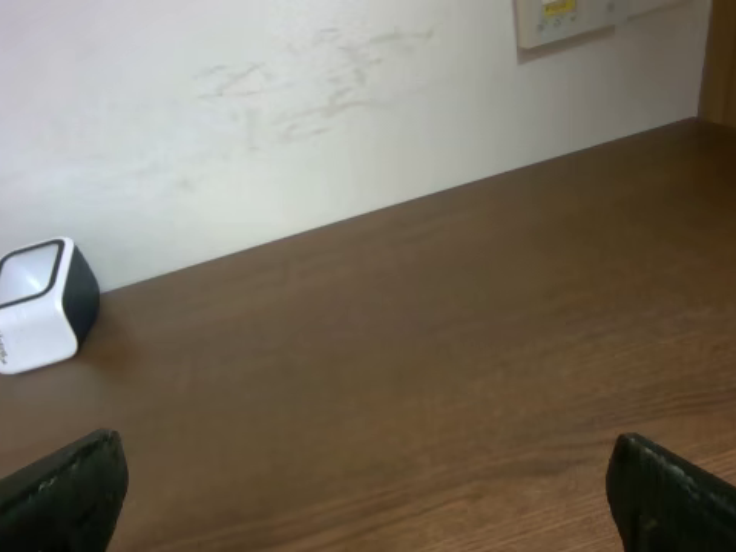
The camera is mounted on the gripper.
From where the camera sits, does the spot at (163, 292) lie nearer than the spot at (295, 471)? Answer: No.
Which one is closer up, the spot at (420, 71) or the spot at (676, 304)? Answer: spot at (676, 304)
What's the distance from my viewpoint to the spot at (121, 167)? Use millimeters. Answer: 549
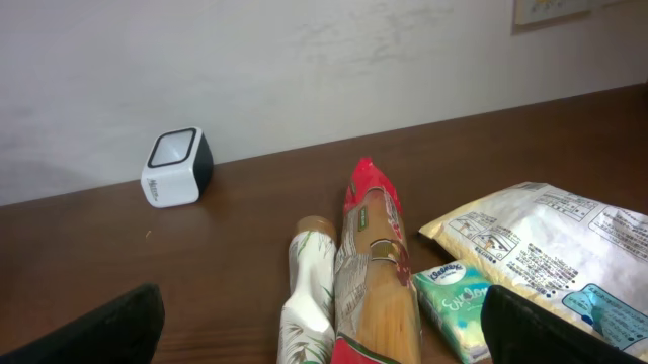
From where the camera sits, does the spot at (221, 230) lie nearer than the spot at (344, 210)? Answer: No.
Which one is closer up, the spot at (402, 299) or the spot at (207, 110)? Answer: spot at (402, 299)
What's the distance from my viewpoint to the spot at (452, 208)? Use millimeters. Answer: 387
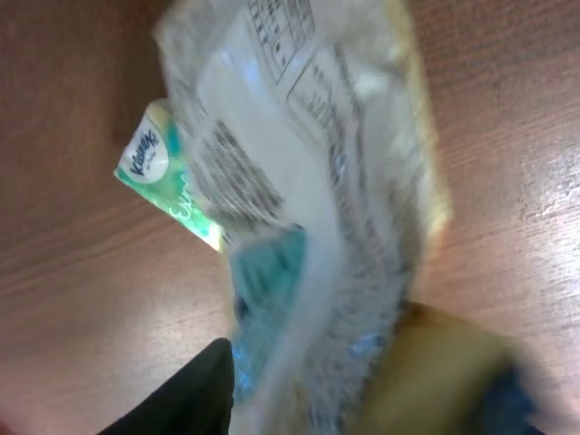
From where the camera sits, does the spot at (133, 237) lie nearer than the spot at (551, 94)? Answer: No.
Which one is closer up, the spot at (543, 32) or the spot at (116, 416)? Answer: spot at (543, 32)
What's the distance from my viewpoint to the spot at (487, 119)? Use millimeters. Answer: 183
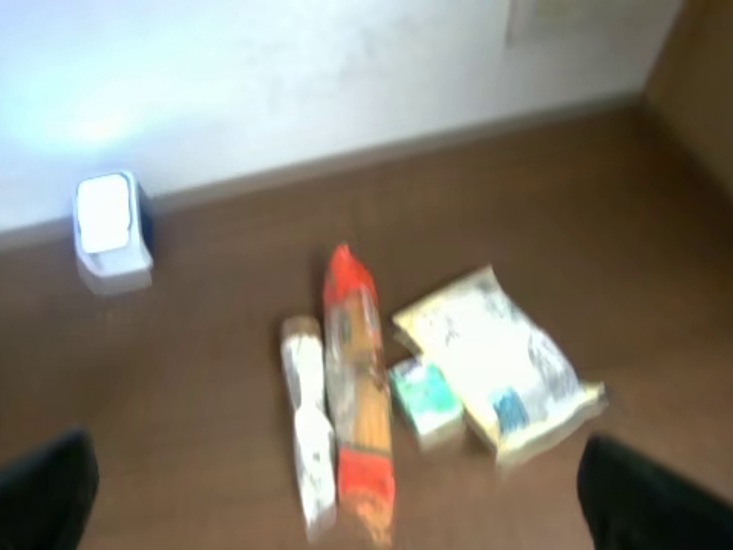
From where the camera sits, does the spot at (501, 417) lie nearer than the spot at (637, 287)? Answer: Yes.
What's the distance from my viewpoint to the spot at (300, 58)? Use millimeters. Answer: 634
